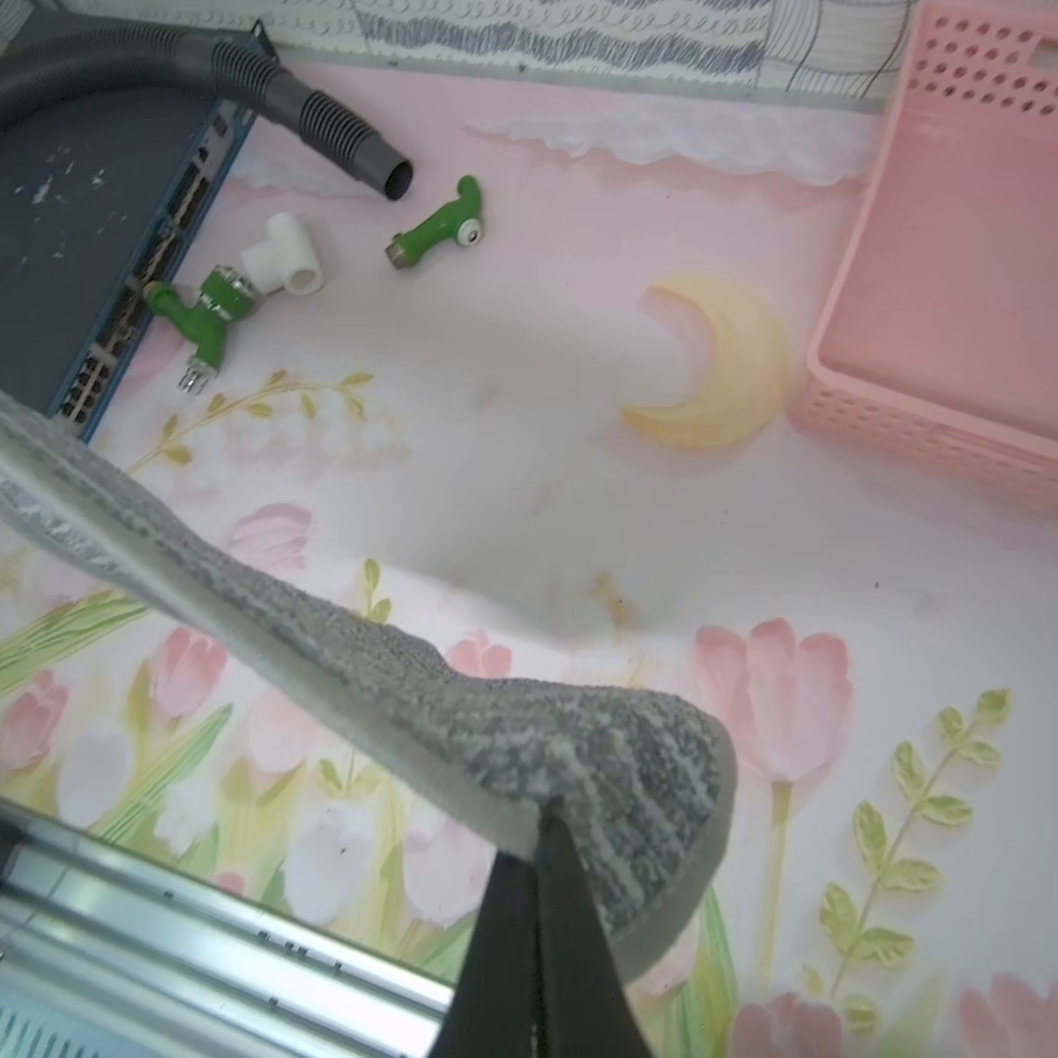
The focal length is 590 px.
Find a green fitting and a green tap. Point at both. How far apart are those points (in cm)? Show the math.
Green fitting: pixel (458, 222), depth: about 54.1 cm
Green tap: pixel (228, 295), depth: about 52.6 cm
Difference across the image: about 21.3 cm
Depth difference = 54.1 - 52.6 = 1.5 cm
Straight-line distance = sqrt(difference across the image^2 + depth difference^2) = sqrt(21.3^2 + 1.5^2) = 21.4 cm
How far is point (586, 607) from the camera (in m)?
0.435
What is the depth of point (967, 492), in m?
0.430
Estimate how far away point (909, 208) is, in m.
0.505
